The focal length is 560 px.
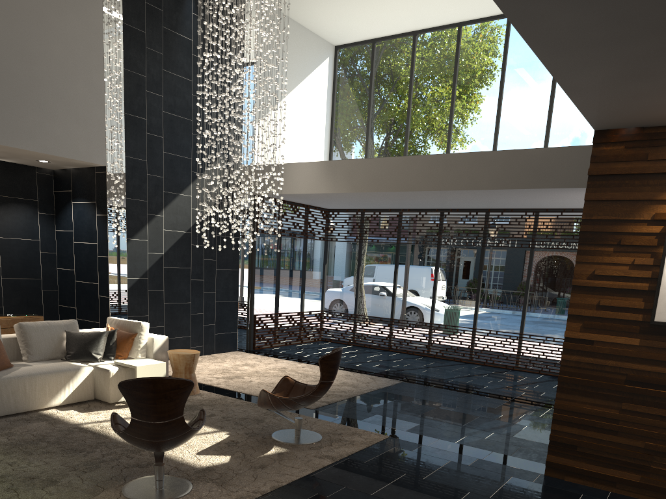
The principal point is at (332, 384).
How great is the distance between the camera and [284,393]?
563cm

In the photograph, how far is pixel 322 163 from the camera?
909 centimetres

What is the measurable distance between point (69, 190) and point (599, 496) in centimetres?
792

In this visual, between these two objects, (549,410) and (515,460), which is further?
(549,410)

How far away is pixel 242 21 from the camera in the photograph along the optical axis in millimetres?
7593

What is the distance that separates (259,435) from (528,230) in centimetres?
659

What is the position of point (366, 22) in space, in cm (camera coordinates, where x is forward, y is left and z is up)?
(1003, -60, 647)

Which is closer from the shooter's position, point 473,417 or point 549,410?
point 473,417

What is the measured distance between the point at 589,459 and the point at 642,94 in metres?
2.69

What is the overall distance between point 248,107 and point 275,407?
5008 millimetres

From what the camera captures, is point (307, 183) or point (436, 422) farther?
point (307, 183)

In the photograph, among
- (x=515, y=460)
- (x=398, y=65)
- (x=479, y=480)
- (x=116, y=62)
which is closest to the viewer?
(x=479, y=480)

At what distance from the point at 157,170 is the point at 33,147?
1845mm

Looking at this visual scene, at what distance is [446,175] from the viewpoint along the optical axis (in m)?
7.98

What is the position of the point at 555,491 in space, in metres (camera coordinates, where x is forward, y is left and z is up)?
(4.52, -1.79, -0.87)

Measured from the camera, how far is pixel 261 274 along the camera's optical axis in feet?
34.5

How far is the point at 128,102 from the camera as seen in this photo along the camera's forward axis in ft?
25.3

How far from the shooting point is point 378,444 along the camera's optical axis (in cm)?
543

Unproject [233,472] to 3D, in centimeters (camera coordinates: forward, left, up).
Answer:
(449, 79, -71)

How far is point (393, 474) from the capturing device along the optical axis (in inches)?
184

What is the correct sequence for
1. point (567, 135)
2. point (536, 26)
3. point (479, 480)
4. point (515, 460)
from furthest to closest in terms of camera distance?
point (567, 135) → point (515, 460) → point (479, 480) → point (536, 26)

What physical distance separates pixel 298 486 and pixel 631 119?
3.56m

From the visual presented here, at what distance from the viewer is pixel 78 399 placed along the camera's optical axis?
6.13 meters
